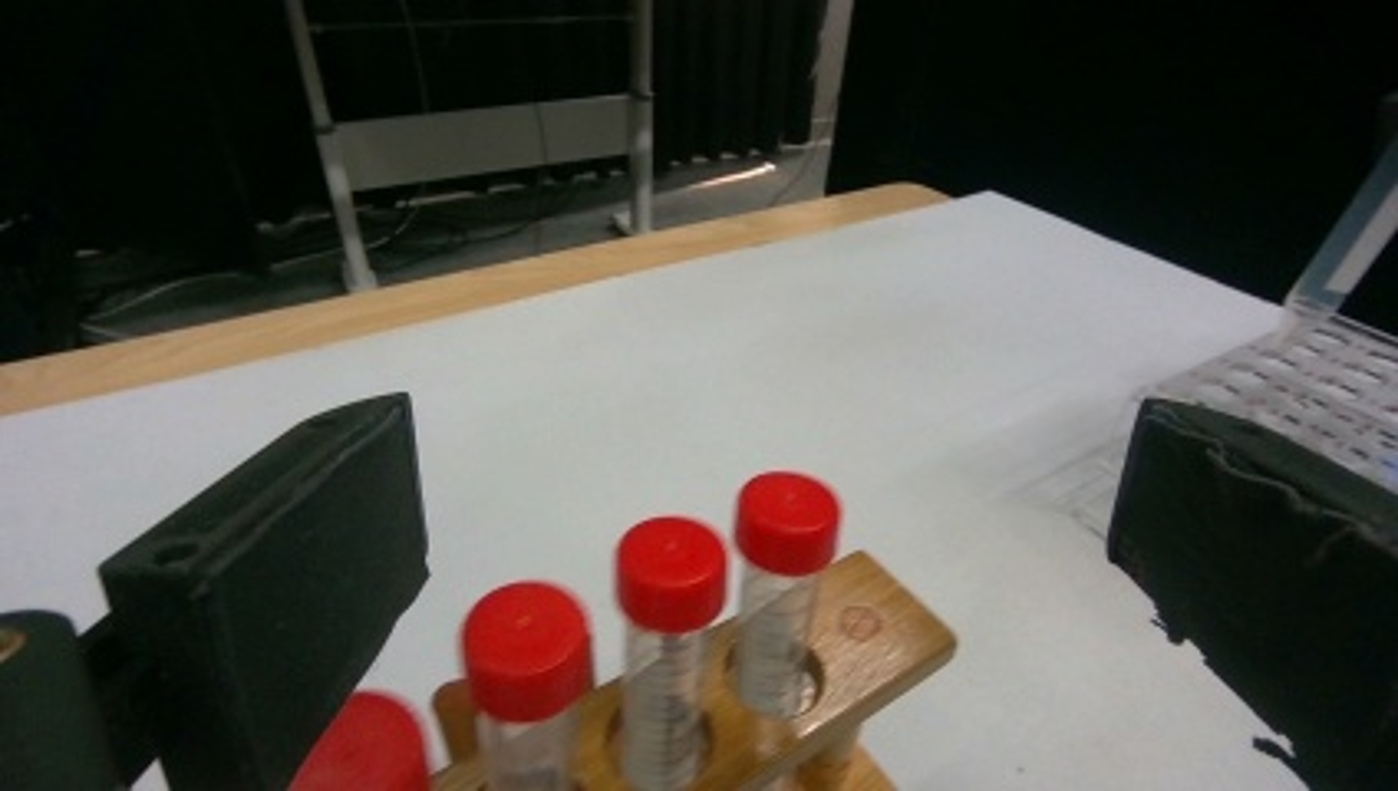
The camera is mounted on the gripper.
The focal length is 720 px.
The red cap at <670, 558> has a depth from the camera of 12.7 cm.
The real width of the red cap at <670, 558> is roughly 1.8 cm.
